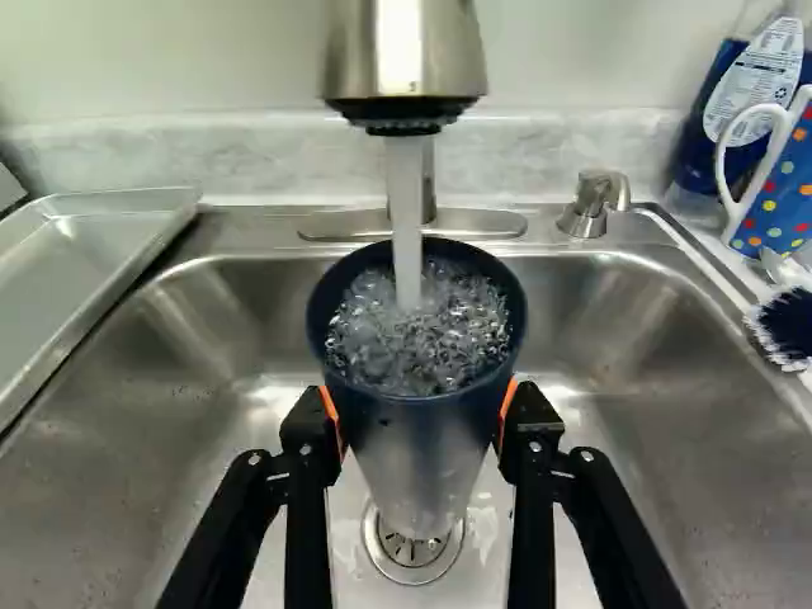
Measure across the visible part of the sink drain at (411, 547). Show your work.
Actual span ≈ 10.2 cm
Opposite edges: (364, 538), (457, 556)
Apparent span = √((457 − 364)² + (556 − 538)²) = 95 px
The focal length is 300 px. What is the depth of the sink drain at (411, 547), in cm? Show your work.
Depth = focal length × actual span / apparent span = 300 × 10.2 / 95 = 32.2 cm
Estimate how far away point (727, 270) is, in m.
0.29
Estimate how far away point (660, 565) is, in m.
0.08
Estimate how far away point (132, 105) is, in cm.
35.1
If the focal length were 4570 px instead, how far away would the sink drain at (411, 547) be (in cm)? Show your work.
Depth = focal length × actual span / apparent span = 4570 × 10.2 / 95 = 490.7 cm
